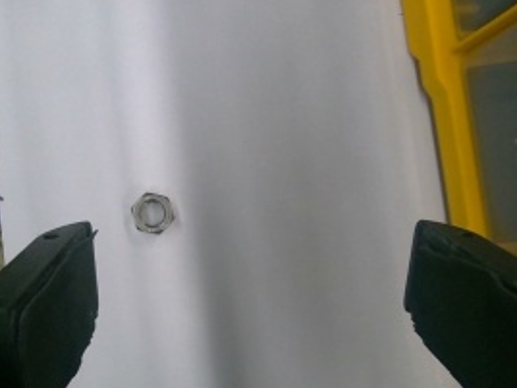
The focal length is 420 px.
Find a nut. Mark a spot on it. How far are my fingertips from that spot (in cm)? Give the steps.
Where the fingertips would meet: pixel (246, 242), depth: about 11.2 cm
Nut: pixel (153, 213), depth: about 23.4 cm
Ahead = object depth - fingertip depth = 23.4 - 11.2 = 12.2 cm
Right of the fingertips: about -4.2 cm
Down from the fingertips: about -0.9 cm
Distance = sqrt(ahead^2 + right^2 + down^2) = sqrt(12.2^2 + (-4.2)^2 + (-0.9)^2) = 12.9 cm
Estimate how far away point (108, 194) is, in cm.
23.2
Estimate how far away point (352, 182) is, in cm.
24.9
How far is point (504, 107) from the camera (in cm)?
21.2
